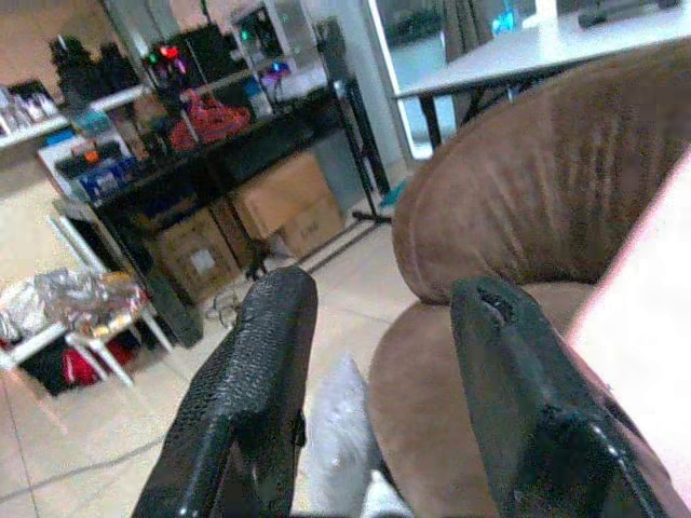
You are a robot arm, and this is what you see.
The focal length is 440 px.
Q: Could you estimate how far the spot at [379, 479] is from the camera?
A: The photo places the spot at [379, 479] at a depth of 25.4 in.
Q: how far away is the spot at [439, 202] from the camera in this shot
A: From the look of it, the spot at [439, 202] is 31.8 in from the camera.
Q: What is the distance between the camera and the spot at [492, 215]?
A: In this image, the depth of the spot at [492, 215] is roughly 31.6 in.
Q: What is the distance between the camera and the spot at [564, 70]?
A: Looking through the camera, the spot at [564, 70] is about 33.3 in away.
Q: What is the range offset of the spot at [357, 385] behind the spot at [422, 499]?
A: From the viewpoint, the spot at [357, 385] is farther than the spot at [422, 499] by approximately 9.2 in.
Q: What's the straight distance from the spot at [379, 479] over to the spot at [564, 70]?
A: The vector from the spot at [379, 479] to the spot at [564, 70] has a length of 31.9 in.
